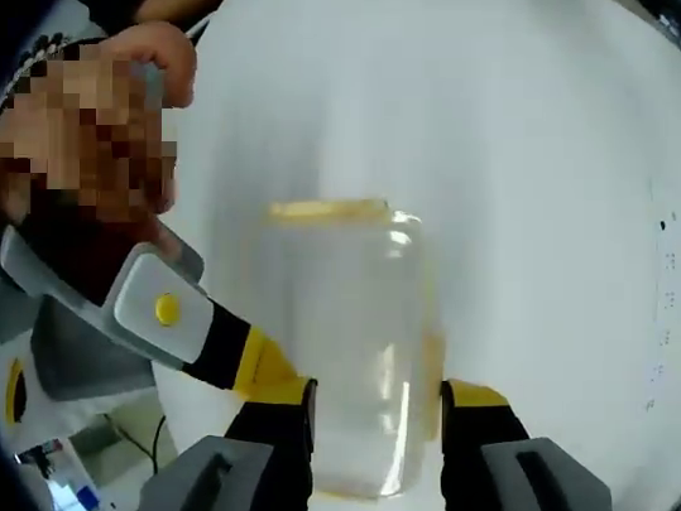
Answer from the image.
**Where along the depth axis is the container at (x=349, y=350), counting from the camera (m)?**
0.196

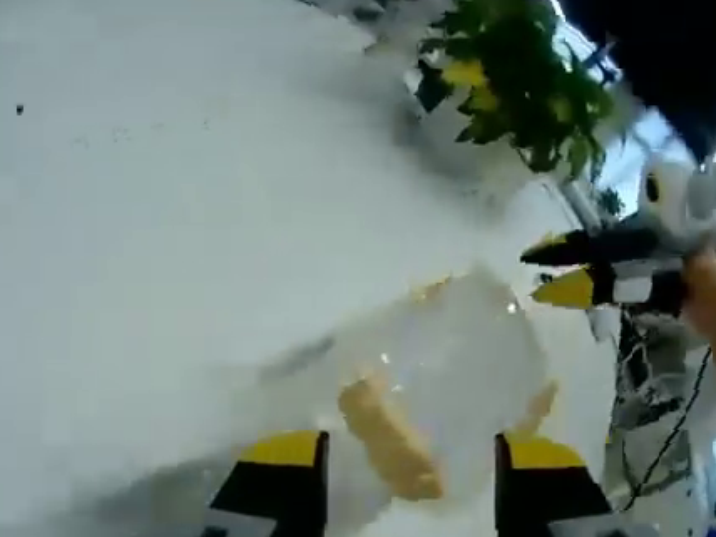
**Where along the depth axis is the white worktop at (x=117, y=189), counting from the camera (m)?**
0.190

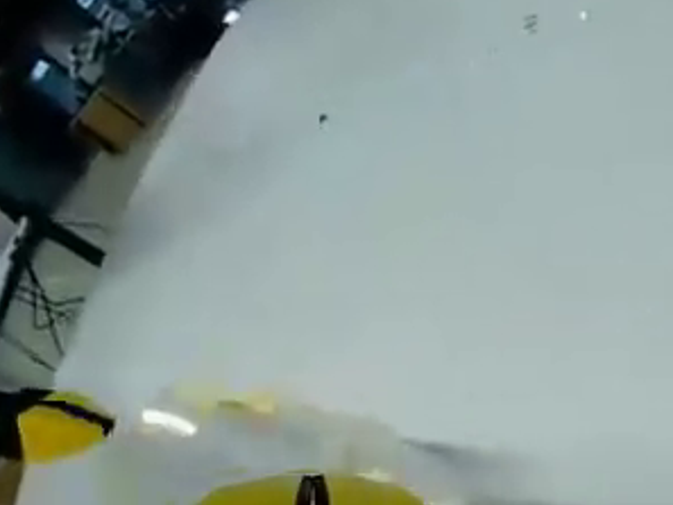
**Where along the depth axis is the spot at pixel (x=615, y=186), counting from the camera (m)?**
0.213

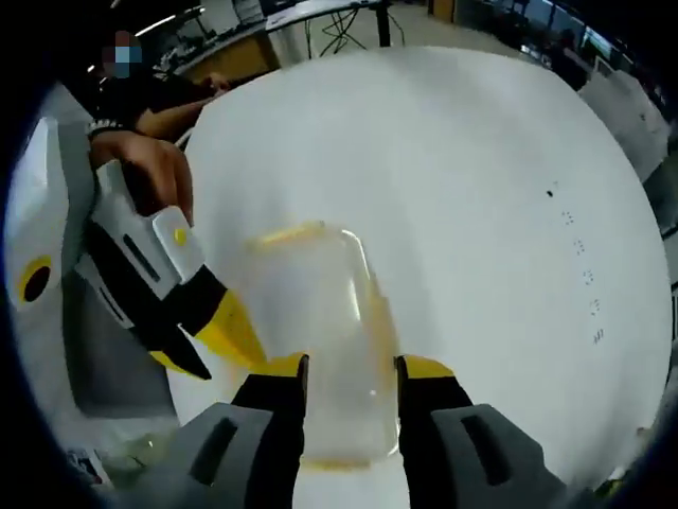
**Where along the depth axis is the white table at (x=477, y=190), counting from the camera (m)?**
0.223

